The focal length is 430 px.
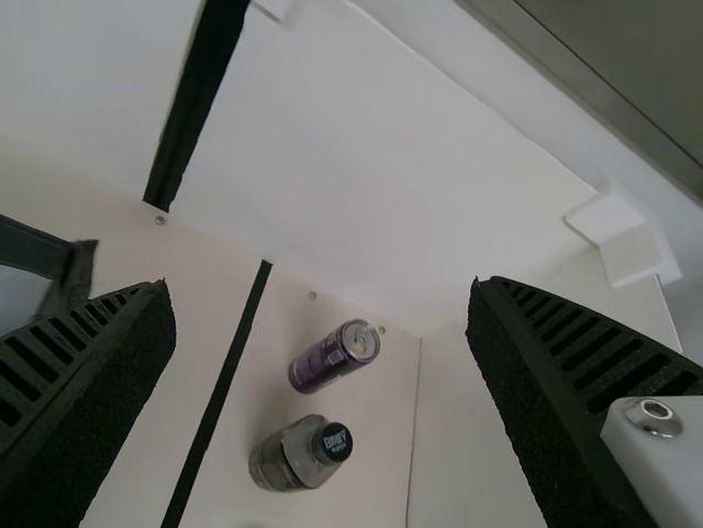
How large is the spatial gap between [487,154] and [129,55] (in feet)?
1.317

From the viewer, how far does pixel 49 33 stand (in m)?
0.448

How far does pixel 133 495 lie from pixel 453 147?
51.2cm

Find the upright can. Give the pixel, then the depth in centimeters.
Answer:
[332,354], 52.6 centimeters

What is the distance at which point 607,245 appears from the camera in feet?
1.713

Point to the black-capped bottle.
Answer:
(299,453)

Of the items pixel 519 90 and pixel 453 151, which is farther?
pixel 519 90

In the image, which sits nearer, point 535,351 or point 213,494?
point 535,351

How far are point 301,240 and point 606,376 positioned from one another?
1.907 feet

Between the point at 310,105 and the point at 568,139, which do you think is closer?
the point at 310,105

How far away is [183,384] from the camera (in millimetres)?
535

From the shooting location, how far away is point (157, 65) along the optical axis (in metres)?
0.458

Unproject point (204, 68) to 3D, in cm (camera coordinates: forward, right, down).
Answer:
(45.2, -15.5, -20.5)

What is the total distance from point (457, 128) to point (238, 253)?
379 millimetres

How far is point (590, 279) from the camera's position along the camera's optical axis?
539 mm

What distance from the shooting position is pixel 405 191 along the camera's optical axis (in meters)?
0.542

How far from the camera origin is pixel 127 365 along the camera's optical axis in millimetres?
90

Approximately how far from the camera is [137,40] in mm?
439

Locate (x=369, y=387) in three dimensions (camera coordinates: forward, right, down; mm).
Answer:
(682, 27, 196)
